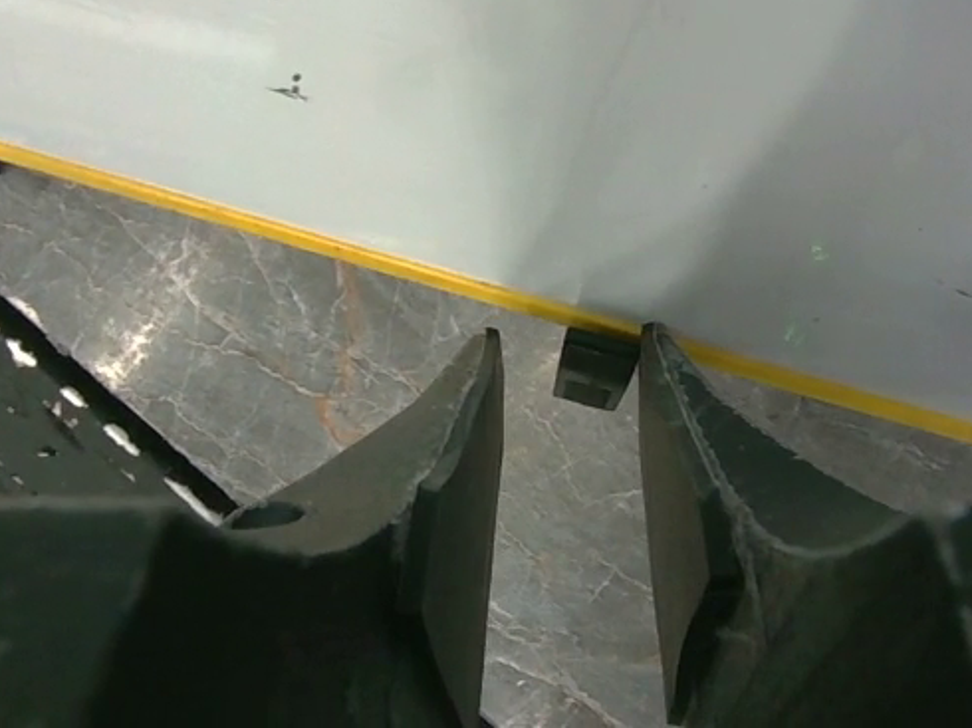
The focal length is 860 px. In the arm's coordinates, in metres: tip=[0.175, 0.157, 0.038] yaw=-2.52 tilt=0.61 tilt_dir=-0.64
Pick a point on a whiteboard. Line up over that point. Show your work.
Whiteboard: at (879, 74)
Going straight down, the gripper lands at: (585, 327)
Offset right in the image ≈ 0.044 m
Offset up in the image ≈ 0.050 m
Image right, in the arm's axes = (cos(yaw), sin(yaw)) = (cos(-2.52), sin(-2.52)) = (-0.813, -0.582)
Image up, in the arm's axes = (-sin(yaw), cos(yaw)) = (0.582, -0.813)
Move = offset right × image right + offset up × image up = 0.044 × (-0.813, -0.582) + 0.050 × (0.582, -0.813) = (-0.007, -0.066) m
Goal = tip + move = (0.175, 0.157) + (-0.007, -0.066) = (0.168, 0.091) m
Length of the move = √((-0.007)² + (-0.066)²) = 0.066 m
Lined up to begin with (within 0.02 m)? 0.066 ≥ 0.02, so no
